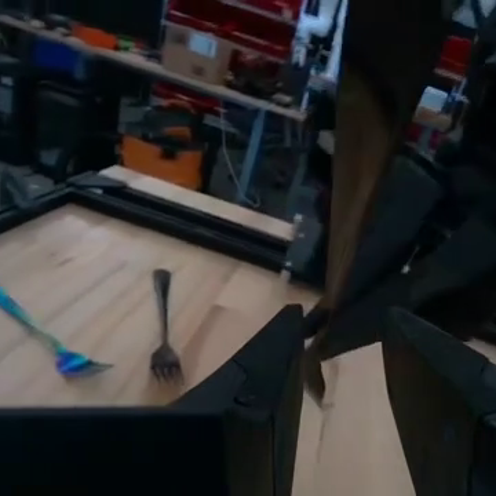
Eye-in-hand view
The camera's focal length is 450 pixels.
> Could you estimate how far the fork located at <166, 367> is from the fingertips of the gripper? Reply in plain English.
From the end effector fingertips to the fork located at <166, 367> it is 31.2 centimeters.
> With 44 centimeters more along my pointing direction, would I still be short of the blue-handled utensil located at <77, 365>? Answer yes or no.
No.
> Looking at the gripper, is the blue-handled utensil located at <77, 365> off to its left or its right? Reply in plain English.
Measured against the claw, the blue-handled utensil located at <77, 365> lies left.
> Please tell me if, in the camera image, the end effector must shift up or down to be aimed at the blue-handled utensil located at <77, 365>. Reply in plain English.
Judging by the wrist camera, the tool tip reaches alignment with the blue-handled utensil located at <77, 365> by moving down.
